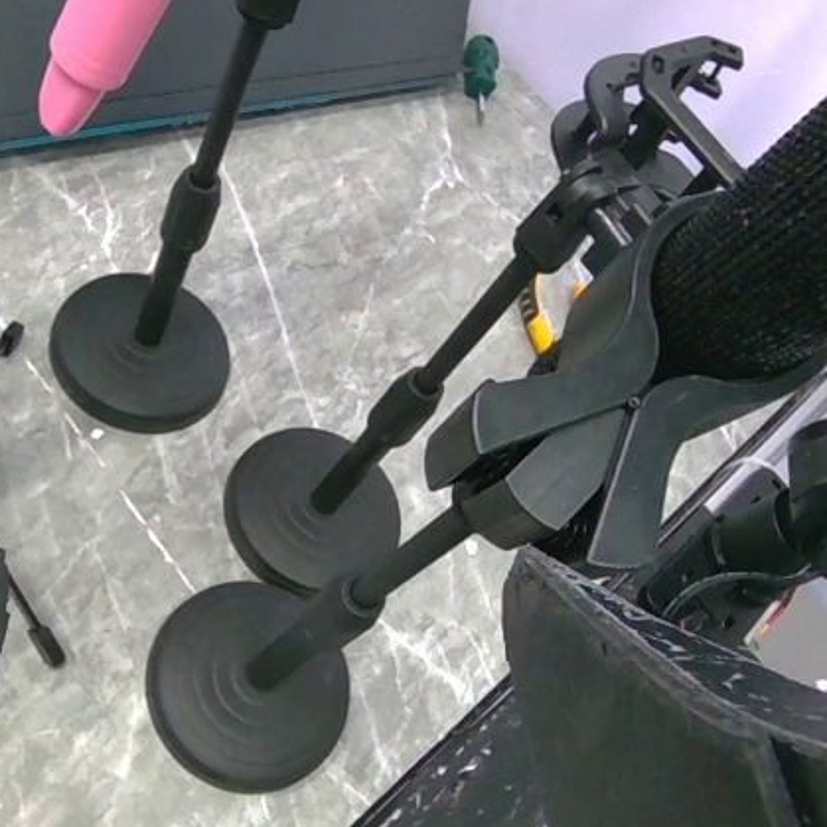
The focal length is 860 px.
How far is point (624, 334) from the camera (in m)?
0.182
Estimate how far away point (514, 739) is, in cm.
49.3
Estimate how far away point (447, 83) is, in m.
0.765
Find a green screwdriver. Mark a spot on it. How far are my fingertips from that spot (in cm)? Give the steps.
Where the fingertips would meet: pixel (253, 561), depth ≈ 14.9 cm
Green screwdriver: pixel (478, 50), depth ≈ 78.1 cm
Forward = object depth − fingertip depth = 78.1 − 14.9 = 63.2 cm
Right of the fingertips ≈ 18.2 cm
Down from the fingertips ≈ -39.6 cm
Total distance = √(forward² + right² + down²) = √(63.2² + 18.2² + (-39.6)²) = 76.8 cm
